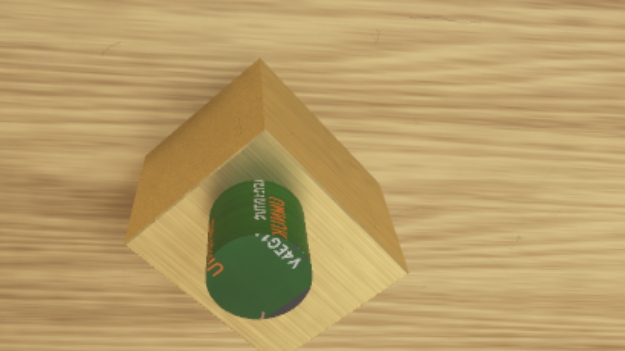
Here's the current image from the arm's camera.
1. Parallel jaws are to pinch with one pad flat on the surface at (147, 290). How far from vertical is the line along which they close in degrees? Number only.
0
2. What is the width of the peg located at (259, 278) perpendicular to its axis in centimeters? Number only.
2.6
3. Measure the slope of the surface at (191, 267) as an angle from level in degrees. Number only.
0
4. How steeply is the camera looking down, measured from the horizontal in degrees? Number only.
60
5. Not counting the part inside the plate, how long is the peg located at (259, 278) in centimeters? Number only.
2.5
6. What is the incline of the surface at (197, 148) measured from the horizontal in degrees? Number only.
90
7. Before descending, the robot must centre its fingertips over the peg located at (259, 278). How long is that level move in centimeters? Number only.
2.4
